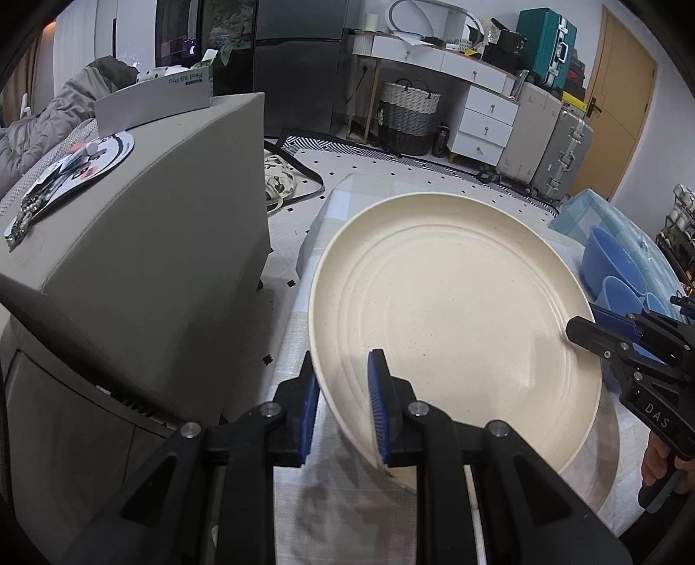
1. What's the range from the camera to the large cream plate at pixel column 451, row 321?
From the lens, the large cream plate at pixel column 451, row 321 is about 0.146 m away.
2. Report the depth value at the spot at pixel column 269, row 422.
The spot at pixel column 269, row 422 is at a depth of 0.067 m.
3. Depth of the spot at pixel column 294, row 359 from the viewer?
Along the camera's viewing axis, the spot at pixel column 294, row 359 is 0.209 m out.
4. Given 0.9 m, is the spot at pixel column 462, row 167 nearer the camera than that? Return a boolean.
False
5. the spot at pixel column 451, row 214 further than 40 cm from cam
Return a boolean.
False
